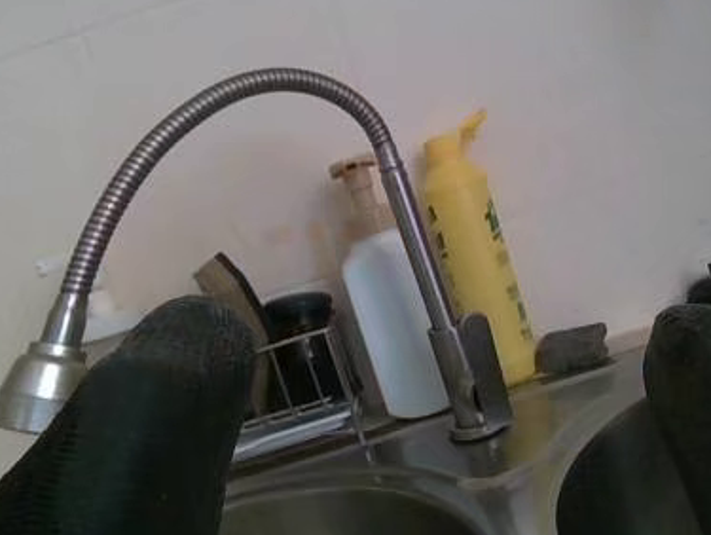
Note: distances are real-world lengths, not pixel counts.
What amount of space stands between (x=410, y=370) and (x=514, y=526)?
7.23 inches

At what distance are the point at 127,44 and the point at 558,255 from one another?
369 mm

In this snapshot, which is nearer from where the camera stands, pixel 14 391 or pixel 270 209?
pixel 14 391

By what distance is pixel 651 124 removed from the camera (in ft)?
1.884

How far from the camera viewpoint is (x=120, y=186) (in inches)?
15.69

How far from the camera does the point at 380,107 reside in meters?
0.588

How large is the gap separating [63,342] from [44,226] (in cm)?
27.0

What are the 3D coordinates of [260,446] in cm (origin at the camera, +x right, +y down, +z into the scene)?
(-6.5, 12.3, 54.1)

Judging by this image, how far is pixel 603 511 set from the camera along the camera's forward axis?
404 mm

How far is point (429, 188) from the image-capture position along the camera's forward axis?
56.0cm

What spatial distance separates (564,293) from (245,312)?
0.802 ft

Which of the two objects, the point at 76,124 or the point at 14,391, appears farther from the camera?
the point at 76,124

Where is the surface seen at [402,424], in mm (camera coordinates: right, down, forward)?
(34, 110, 550)

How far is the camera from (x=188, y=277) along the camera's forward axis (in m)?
0.606

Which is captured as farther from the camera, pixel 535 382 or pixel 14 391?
pixel 535 382

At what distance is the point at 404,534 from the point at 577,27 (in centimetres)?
38.5

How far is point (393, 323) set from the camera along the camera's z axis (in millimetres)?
539

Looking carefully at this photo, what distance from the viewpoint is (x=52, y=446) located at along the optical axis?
0.068 meters

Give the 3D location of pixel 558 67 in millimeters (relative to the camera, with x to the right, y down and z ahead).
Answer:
(154, -153, 575)

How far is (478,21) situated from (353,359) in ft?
0.889

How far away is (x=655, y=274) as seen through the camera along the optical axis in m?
0.586
